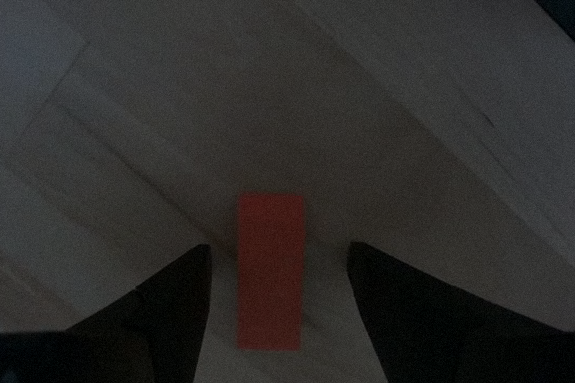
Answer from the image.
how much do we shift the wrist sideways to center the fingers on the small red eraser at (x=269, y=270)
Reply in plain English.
0.4 centimeters to the left.
